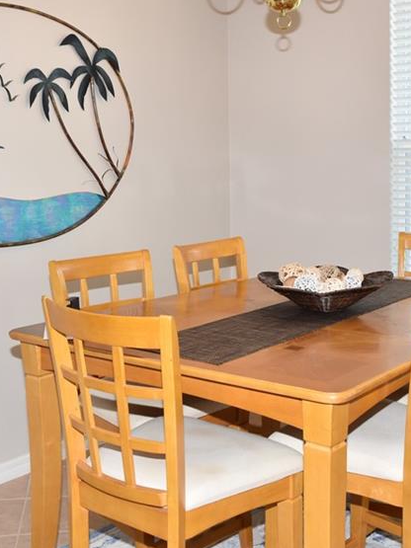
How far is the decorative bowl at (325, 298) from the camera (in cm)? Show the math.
Edges: (257, 278), (393, 278)
Real size ~ 46.2 cm
Size in pixels = 393 - 257 = 136 px
Focal length ~ 760 px
Distance = focal length * real size / size in pixels = 760 * 46.2 / 136 = 258.2 cm
